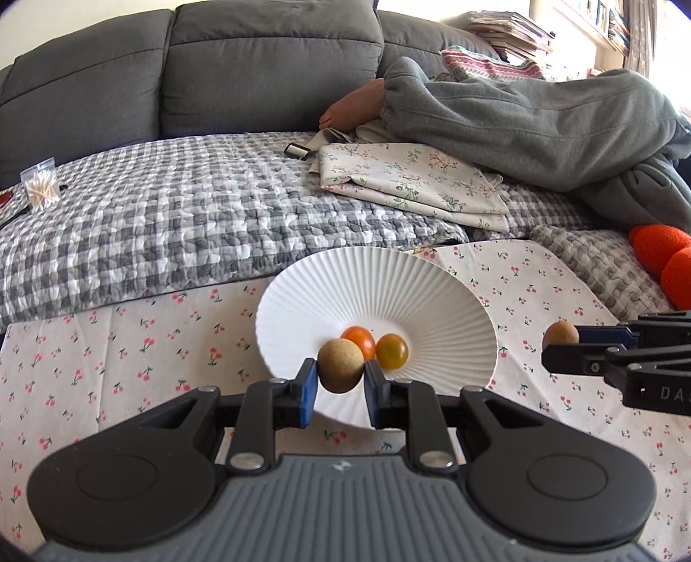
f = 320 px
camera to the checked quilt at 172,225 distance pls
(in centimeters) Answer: around 33.9 centimeters
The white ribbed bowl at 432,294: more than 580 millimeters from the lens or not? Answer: no
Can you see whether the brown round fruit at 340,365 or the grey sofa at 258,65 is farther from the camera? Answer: the grey sofa
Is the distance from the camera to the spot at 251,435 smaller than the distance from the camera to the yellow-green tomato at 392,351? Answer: yes
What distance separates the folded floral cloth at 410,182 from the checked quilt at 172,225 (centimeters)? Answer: around 35.2 centimeters
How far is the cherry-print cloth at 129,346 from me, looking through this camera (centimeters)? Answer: around 27.1 centimeters
